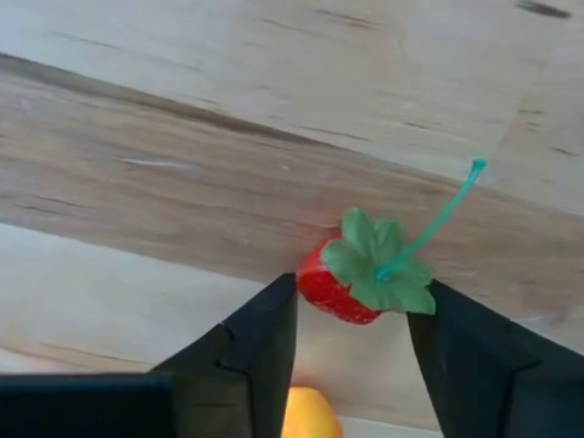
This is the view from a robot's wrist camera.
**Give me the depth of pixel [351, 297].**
8.8 centimetres

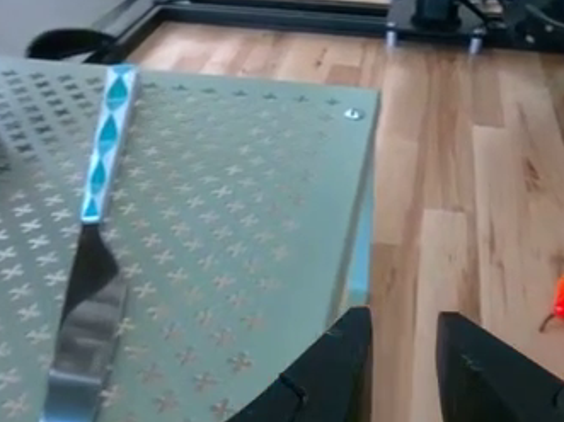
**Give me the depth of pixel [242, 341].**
17.0 centimetres

